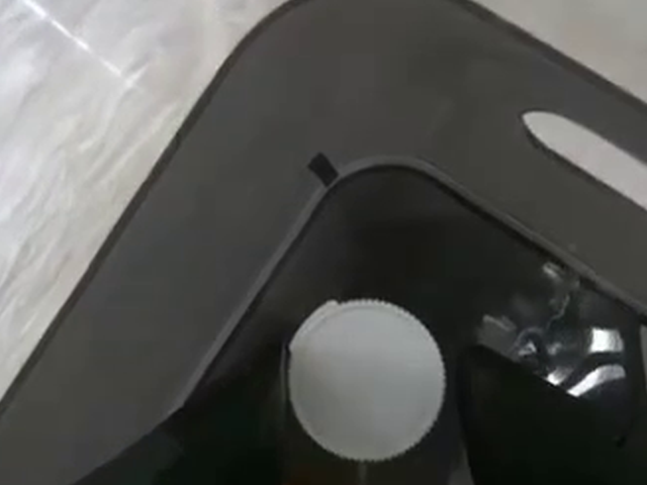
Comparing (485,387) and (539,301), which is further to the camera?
(539,301)

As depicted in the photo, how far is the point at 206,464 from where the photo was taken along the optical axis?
6.4 cm

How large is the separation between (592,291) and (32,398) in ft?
0.502

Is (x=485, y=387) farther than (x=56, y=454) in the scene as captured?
No

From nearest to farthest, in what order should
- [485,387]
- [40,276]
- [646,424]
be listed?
1. [485,387]
2. [646,424]
3. [40,276]

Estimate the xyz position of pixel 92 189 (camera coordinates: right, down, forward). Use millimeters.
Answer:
(-64, -15, 178)

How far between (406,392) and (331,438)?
1.4 centimetres

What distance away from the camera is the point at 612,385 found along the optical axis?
0.158 metres

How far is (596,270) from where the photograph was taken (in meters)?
0.160

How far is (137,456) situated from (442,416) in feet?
0.358

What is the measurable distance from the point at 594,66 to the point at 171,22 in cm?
11.3

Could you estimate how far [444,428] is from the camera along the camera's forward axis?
0.161 metres

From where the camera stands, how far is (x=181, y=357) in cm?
17.0

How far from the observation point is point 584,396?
15.9 centimetres

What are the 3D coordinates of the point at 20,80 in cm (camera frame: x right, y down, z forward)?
(-8.7, -4.6, 18.3)

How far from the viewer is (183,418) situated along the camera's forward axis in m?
0.076

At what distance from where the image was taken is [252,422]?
76mm
